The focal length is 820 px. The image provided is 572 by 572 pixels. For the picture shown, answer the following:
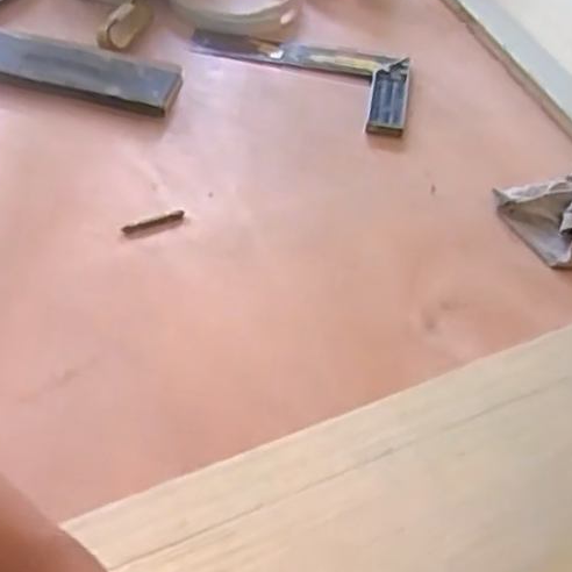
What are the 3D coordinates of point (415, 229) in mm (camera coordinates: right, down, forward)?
(124, -54, 787)

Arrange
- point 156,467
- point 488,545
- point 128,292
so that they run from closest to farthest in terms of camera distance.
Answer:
1. point 488,545
2. point 156,467
3. point 128,292

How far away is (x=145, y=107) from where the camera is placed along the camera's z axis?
2.839 ft

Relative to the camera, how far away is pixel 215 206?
78.5 centimetres

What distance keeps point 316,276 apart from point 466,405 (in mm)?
184

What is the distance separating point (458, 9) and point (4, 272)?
0.64 m

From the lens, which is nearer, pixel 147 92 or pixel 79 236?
pixel 79 236

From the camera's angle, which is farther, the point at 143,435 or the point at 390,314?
the point at 390,314

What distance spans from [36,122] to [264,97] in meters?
0.24

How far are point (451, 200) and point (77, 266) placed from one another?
14.58 inches

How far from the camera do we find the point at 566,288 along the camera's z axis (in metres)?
0.75

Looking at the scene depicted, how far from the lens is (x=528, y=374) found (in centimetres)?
67.3

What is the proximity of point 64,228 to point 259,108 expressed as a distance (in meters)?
0.26

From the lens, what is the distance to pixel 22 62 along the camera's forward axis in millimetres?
896

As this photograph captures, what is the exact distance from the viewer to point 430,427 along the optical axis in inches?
25.33

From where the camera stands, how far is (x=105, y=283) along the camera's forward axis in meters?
0.73

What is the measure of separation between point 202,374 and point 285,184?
0.22m

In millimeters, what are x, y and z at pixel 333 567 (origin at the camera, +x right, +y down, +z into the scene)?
(32, 191, 574)

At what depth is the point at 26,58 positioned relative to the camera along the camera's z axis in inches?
35.28

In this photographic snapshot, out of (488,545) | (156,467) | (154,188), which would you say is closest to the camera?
(488,545)

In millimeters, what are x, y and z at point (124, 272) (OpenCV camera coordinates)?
(-144, -12, 744)

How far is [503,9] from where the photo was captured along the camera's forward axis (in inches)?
42.19

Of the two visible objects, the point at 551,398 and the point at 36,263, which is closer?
the point at 551,398
